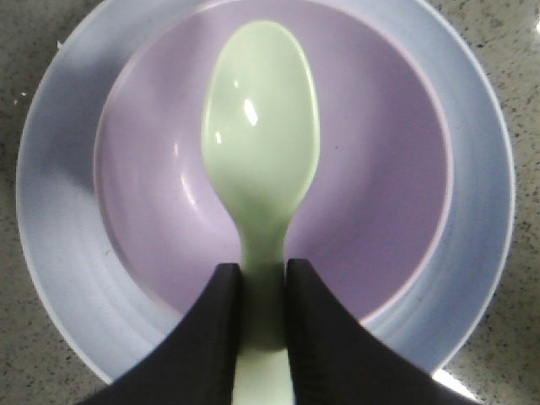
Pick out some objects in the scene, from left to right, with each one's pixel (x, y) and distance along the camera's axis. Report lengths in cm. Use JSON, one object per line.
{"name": "light blue plate", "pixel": [111, 324], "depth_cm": 19.3}
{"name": "purple bowl", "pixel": [374, 211], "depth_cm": 19.0}

